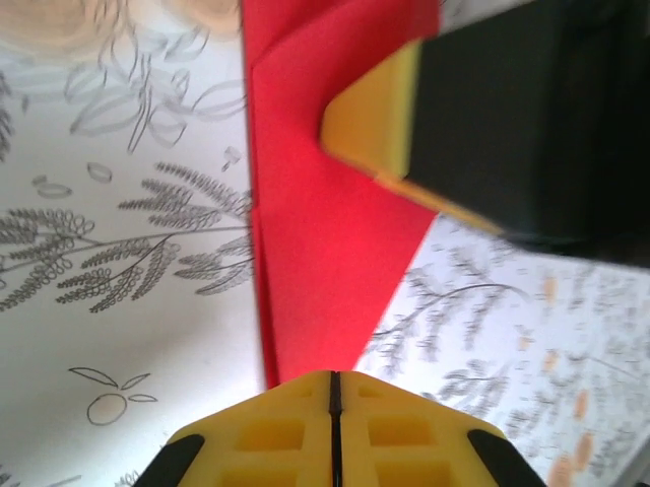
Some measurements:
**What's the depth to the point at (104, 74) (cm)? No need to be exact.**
Roughly 9cm from the viewpoint.

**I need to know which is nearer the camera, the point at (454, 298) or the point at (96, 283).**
It's the point at (96, 283).

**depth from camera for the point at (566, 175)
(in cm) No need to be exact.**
Its depth is about 10cm.

